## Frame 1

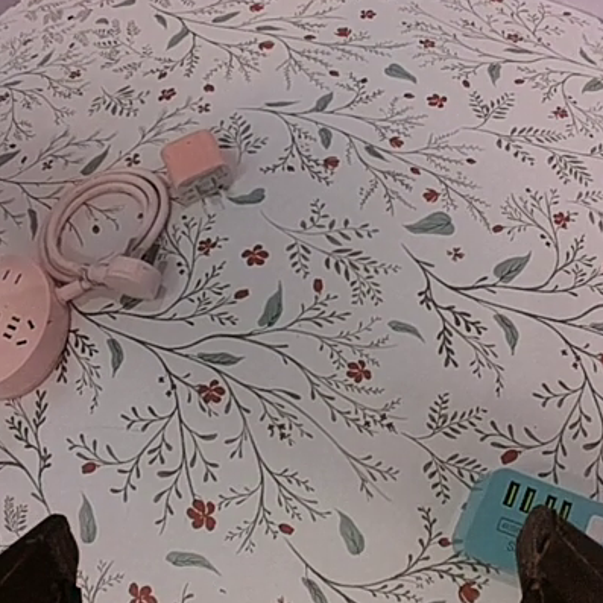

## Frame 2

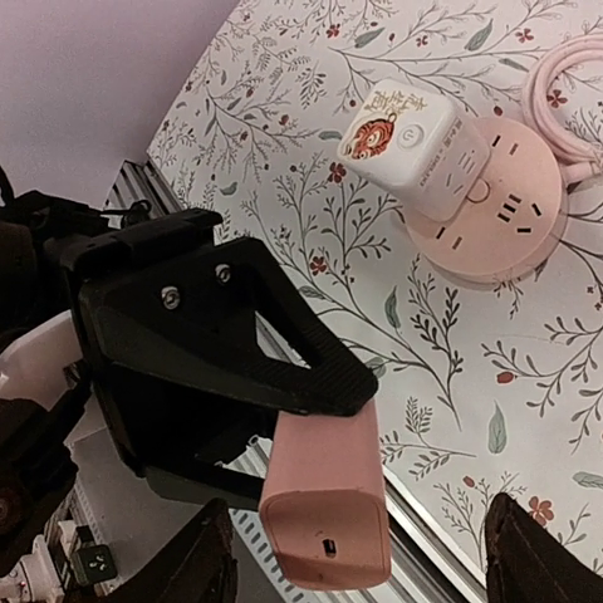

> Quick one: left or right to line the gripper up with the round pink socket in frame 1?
left
